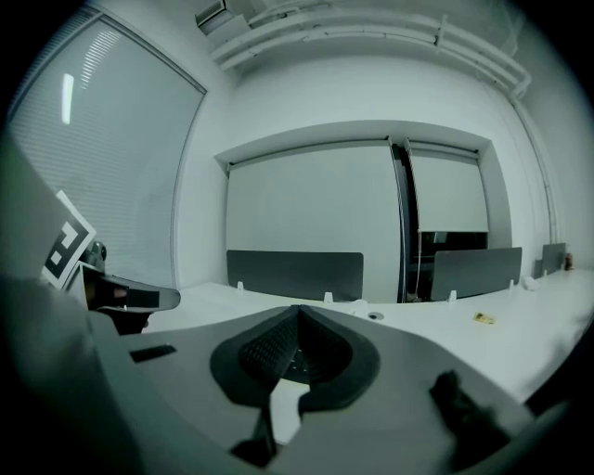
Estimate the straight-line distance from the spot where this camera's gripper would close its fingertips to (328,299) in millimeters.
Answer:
604

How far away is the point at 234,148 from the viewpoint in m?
0.95

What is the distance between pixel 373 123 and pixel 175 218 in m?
1.41

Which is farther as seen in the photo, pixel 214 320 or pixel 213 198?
pixel 213 198

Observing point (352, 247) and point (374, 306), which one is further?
point (352, 247)

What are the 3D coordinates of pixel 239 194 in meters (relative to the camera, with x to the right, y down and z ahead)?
(-0.484, -0.351, 1.066)

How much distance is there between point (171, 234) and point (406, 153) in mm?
1718

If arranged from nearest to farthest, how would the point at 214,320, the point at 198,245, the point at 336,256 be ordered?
the point at 214,320 → the point at 336,256 → the point at 198,245

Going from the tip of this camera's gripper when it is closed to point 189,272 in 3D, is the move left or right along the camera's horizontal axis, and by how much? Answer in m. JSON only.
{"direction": "left", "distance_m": 0.753}

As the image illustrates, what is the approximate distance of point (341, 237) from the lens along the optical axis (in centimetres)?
82.9

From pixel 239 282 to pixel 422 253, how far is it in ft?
3.91

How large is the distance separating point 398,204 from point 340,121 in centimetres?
62.6

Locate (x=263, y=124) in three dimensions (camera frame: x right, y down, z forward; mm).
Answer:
(-271, -846, 869)

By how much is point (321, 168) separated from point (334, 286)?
737 mm

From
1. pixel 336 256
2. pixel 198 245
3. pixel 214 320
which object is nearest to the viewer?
pixel 214 320

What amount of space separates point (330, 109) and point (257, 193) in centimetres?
78.4

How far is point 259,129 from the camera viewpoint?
0.87 meters

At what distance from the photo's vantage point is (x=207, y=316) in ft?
1.55

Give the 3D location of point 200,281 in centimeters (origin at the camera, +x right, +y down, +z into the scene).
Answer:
(-73.3, 32.8, 88.4)

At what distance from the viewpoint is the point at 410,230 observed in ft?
2.54

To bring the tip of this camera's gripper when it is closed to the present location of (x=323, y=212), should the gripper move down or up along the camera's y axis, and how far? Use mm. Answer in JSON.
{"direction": "up", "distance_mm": 207}

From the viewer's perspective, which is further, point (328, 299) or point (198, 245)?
point (198, 245)

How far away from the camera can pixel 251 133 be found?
2.938ft

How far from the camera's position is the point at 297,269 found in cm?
69.8

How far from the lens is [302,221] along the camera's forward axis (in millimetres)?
904

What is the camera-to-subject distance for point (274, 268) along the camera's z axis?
739 mm

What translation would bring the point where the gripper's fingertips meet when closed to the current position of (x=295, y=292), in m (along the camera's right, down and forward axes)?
(-0.012, 0.237, 0.597)
